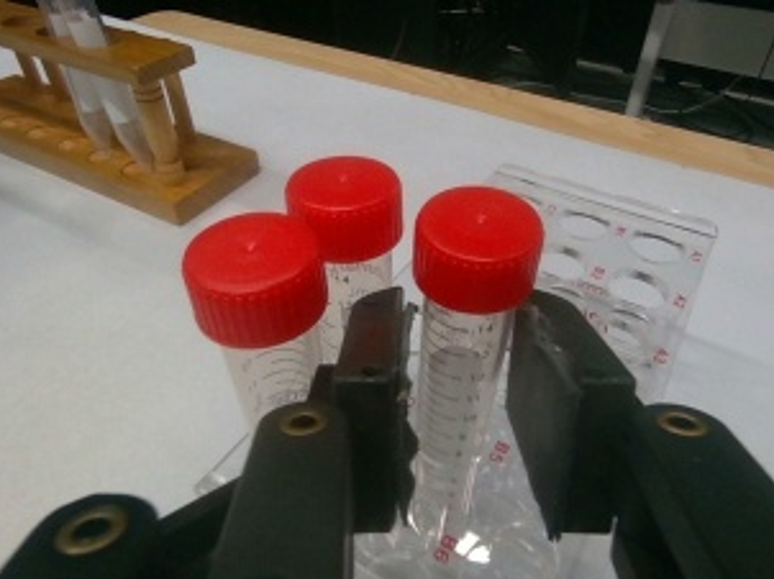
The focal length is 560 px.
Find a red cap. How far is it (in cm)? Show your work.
Location: (252, 262)
Endpoints: (190, 298), (321, 262)
Size in pixels = √((321 − 190)² + (298 − 262)²) = 136 px
Actual size ≈ 2.0 cm
Distance = focal length × actual size ÷ size in pixels = 560 × 2.0 ÷ 136 = 8.2 cm
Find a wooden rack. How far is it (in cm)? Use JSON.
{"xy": [14, 114], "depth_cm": 37.1}
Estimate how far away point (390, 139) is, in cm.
37.6
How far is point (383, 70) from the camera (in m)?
0.514
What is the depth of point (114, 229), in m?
0.301
